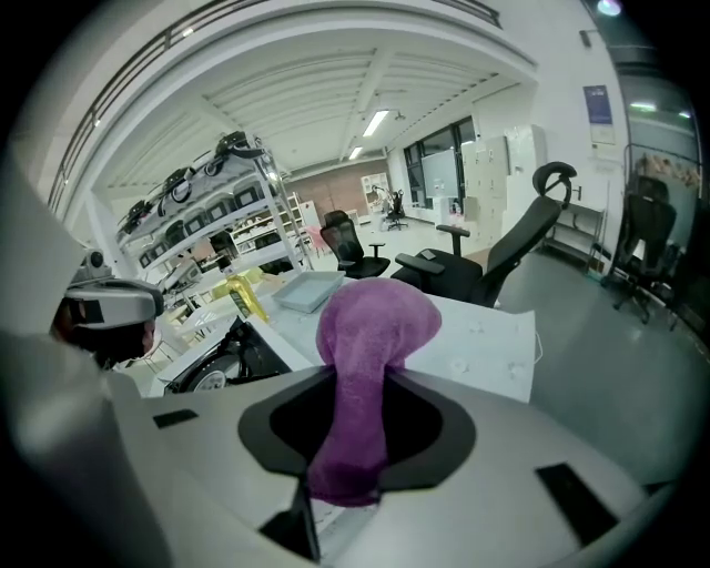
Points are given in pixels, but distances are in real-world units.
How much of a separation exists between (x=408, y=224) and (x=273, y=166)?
4.39 m

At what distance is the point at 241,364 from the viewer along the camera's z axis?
0.608 ft

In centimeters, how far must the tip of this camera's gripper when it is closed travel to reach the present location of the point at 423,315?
6.0

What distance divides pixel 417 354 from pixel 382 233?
481.5 cm

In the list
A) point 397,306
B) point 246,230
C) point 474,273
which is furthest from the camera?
point 246,230

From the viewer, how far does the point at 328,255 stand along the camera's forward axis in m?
4.33

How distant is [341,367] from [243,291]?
39.2cm

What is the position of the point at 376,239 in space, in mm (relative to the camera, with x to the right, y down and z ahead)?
(438, -1259, 4394)

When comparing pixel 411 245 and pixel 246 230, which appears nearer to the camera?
pixel 411 245

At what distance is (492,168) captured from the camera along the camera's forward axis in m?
1.76

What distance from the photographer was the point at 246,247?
5.75m

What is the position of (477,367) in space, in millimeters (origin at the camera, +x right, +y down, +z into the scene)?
(159, 111, 187)

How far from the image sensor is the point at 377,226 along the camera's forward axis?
5263 millimetres

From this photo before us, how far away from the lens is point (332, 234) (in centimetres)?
197.8

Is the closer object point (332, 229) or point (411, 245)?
point (332, 229)

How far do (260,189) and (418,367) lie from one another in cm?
158.3

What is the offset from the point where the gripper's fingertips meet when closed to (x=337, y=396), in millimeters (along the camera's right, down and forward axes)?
(-6, 10, -21)

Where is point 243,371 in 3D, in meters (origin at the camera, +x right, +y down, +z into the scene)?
(-0.149, 0.109, 0.175)

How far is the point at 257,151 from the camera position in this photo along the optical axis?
2.873ft

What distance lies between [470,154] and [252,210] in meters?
3.15

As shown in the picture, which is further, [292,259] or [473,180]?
[473,180]

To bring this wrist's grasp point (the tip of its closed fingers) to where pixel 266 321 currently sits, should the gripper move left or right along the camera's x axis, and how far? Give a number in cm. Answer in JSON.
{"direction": "left", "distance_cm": 25.2}

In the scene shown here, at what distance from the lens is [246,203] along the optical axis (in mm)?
1183

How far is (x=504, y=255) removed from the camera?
0.57m

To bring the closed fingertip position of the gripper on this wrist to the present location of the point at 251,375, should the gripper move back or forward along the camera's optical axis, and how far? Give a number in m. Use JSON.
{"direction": "forward", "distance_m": 0.066}

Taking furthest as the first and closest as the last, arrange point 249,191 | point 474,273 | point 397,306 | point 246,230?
point 246,230 → point 249,191 → point 474,273 → point 397,306

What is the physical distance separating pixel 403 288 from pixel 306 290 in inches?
17.83
